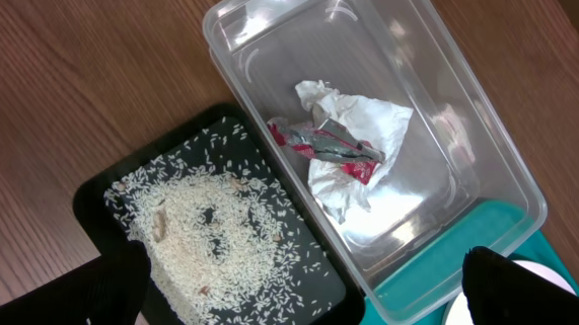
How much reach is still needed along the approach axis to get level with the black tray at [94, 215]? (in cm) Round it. 20
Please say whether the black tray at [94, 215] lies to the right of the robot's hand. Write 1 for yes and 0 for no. 0
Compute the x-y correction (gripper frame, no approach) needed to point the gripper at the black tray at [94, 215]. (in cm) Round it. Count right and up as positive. (-22, -14)
